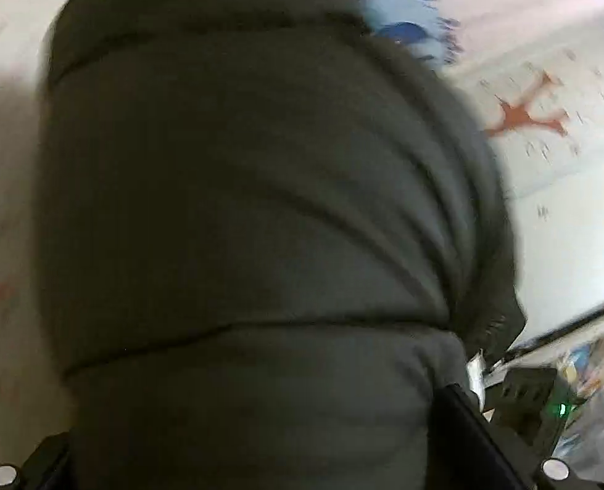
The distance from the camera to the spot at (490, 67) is 152.3cm.
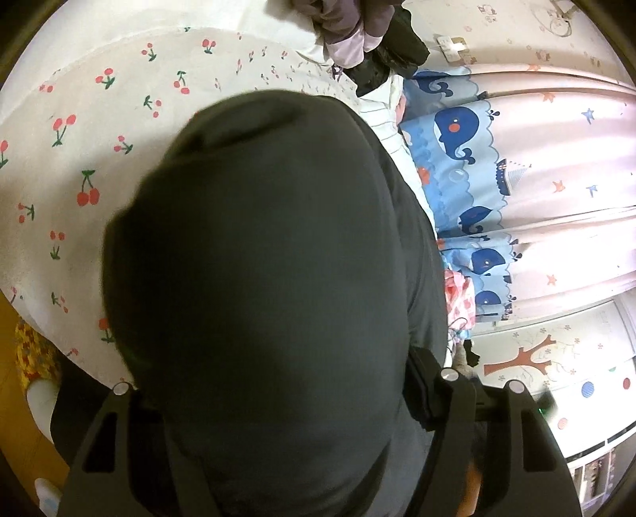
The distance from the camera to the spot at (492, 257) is 111.3cm.
